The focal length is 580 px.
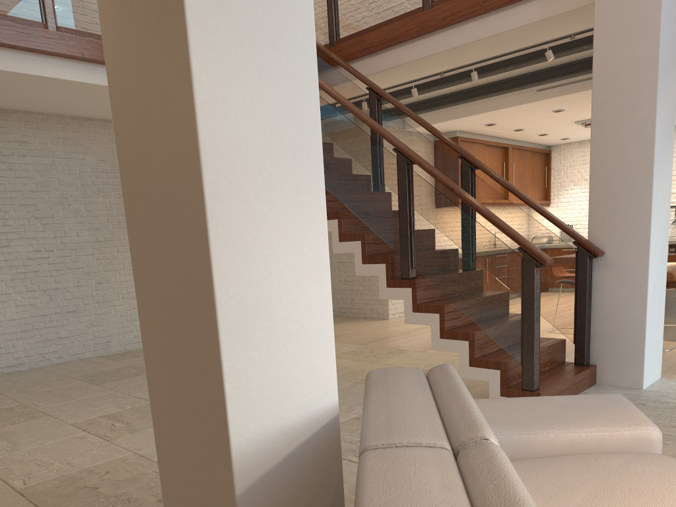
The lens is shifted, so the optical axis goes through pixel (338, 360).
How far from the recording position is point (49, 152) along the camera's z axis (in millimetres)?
6605

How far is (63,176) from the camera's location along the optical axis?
6.74m

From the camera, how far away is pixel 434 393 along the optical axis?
195 cm

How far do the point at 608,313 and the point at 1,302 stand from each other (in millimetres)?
6164

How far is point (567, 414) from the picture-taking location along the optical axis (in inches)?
92.3

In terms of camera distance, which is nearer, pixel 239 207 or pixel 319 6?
pixel 239 207

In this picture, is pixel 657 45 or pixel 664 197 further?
pixel 664 197

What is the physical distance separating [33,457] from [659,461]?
11.6 ft

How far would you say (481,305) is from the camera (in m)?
4.12

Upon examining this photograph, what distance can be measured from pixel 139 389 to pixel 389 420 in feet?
14.0

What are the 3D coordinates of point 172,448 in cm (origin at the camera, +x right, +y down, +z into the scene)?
(-54, 29, 187)

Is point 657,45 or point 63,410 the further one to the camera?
point 63,410

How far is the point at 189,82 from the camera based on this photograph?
4.73 ft

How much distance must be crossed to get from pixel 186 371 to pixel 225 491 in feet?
1.22

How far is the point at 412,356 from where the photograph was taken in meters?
6.12

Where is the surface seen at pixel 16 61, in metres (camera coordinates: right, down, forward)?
(-2.82, -2.63, 5.04)

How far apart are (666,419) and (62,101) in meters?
6.40

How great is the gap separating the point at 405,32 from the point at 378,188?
192cm

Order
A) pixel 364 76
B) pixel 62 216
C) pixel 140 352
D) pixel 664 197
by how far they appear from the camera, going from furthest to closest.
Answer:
pixel 140 352 → pixel 62 216 → pixel 364 76 → pixel 664 197

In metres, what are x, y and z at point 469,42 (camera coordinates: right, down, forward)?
(1.15, -2.78, 5.02)

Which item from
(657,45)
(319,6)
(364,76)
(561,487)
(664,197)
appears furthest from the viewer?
(319,6)

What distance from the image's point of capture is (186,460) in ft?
5.97

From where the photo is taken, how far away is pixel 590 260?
4.41 m
